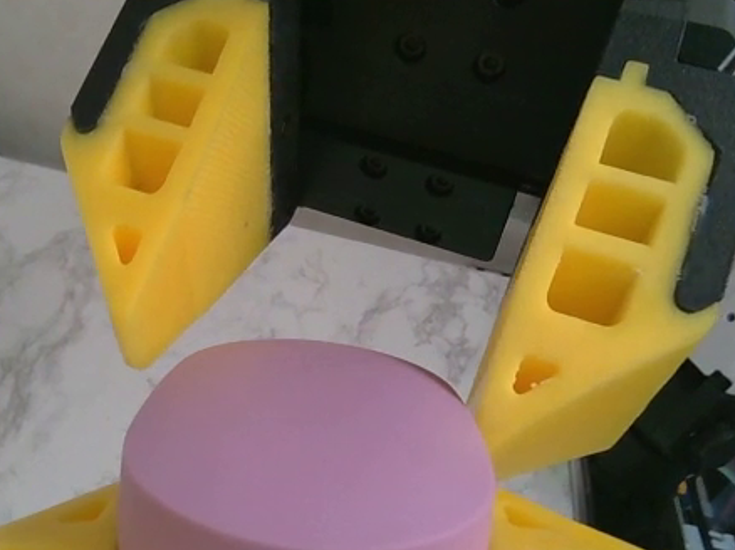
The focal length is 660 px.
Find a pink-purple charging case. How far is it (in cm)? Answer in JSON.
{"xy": [306, 503], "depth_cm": 5.6}
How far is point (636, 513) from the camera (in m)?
0.50
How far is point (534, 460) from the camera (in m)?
0.09
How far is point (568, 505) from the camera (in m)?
0.51
